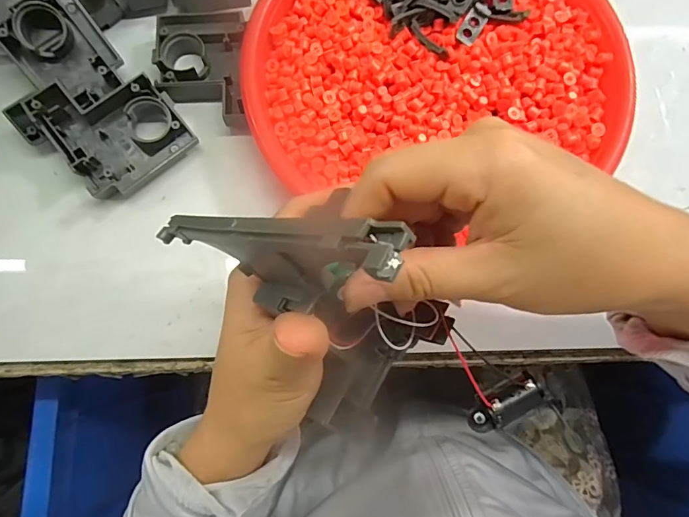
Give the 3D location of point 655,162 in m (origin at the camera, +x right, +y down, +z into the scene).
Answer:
(0.222, -0.070, 0.330)

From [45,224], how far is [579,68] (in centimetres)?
37.9

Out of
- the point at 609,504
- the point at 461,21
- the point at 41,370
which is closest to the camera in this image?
the point at 41,370

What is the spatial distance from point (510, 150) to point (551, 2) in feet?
0.837

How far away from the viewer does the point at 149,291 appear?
283 mm

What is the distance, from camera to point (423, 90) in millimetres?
296

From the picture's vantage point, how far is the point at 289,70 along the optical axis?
0.976 feet

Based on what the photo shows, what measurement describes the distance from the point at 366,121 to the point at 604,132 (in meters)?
0.156

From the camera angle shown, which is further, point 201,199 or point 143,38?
point 143,38

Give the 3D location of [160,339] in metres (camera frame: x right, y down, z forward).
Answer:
(-0.119, 0.052, 0.277)

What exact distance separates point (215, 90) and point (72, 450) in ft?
1.086

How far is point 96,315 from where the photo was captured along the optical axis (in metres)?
0.281

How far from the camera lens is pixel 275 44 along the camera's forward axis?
12.01 inches

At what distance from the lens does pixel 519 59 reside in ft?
1.004

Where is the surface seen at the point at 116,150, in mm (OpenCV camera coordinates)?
(-160, -76, 299)

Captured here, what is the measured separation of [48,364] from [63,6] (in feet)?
0.776

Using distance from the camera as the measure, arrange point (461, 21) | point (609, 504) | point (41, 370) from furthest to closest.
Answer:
point (609, 504)
point (461, 21)
point (41, 370)

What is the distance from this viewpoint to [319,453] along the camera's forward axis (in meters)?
0.381

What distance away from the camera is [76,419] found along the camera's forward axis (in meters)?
0.383

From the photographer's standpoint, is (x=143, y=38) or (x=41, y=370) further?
(x=143, y=38)

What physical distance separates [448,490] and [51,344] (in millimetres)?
255

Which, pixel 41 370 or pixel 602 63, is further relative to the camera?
pixel 602 63

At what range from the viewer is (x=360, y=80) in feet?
0.970
